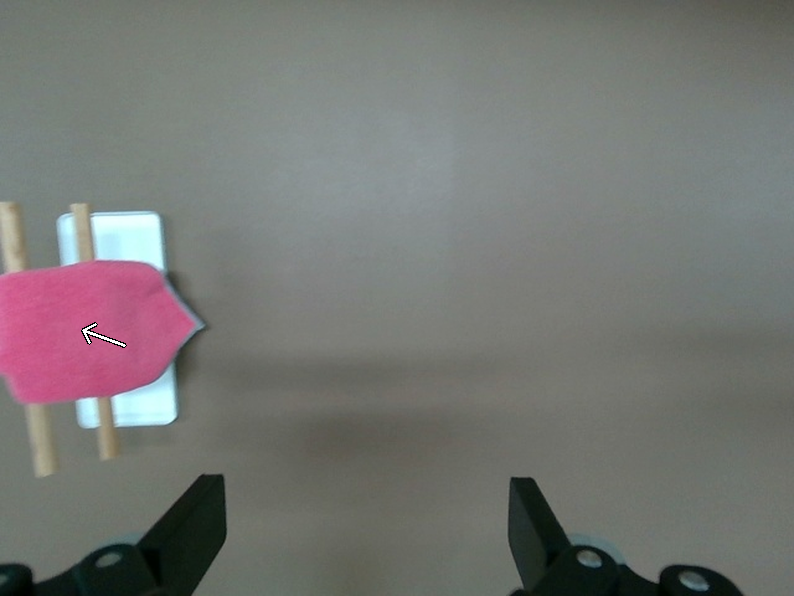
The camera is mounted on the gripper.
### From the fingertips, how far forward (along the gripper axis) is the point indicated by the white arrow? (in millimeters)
274 millimeters

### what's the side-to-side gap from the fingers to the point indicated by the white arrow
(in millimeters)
left: 281 millimeters

